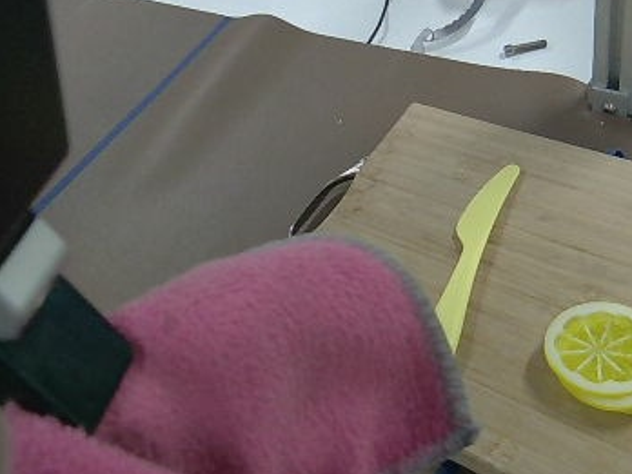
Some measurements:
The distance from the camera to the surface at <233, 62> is 76.5 centimeters.
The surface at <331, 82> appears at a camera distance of 71.6 centimeters.
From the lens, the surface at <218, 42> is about 79.3 centimeters away.
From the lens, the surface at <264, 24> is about 79.7 centimeters away.
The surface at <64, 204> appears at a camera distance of 68.2 centimeters.
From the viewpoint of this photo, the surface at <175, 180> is 67.4 centimeters away.
